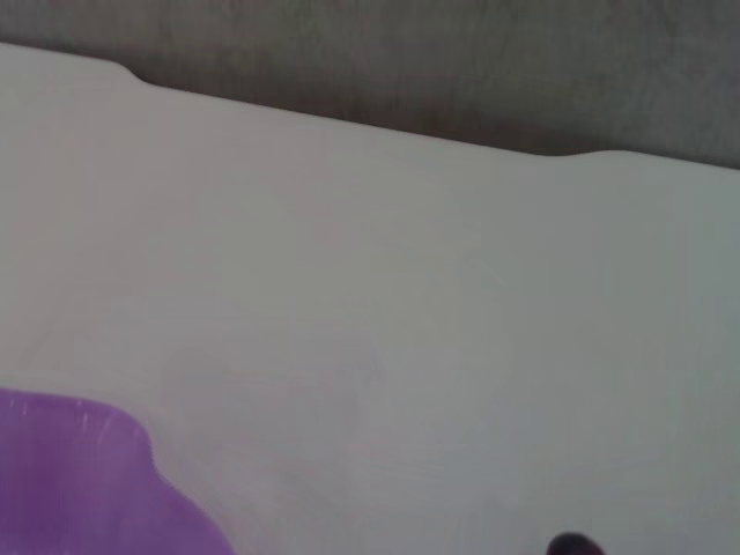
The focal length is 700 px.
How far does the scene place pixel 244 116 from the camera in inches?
20.60

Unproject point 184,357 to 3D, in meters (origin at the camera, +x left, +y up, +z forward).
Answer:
(0.096, -0.039, 0.348)

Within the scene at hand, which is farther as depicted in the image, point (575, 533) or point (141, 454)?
point (575, 533)

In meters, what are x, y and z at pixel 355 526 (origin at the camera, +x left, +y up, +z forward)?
(0.009, -0.099, 0.281)

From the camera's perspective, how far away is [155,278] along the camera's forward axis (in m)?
0.392

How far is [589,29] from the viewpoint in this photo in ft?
1.423

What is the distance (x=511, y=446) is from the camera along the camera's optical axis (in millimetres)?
310

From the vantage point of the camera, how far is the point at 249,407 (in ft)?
1.067

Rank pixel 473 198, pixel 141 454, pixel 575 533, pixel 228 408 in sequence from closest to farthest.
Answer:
pixel 141 454 < pixel 575 533 < pixel 228 408 < pixel 473 198

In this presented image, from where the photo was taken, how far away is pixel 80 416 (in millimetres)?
257

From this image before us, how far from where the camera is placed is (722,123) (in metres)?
0.453

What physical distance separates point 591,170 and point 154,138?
12.02 inches

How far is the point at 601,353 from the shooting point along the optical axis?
0.353 m

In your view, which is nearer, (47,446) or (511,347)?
(47,446)

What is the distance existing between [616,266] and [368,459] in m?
0.193

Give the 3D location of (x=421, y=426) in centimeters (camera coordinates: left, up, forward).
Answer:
(-2.0, -6.7, 31.8)

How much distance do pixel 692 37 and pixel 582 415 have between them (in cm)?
24.5

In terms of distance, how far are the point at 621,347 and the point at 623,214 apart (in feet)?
0.383

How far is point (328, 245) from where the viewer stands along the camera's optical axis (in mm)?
416

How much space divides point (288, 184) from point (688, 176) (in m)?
0.266

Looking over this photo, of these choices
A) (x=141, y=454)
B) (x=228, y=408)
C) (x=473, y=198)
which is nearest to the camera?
(x=141, y=454)

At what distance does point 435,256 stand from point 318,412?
0.424 feet

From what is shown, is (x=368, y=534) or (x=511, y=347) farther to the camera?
(x=511, y=347)
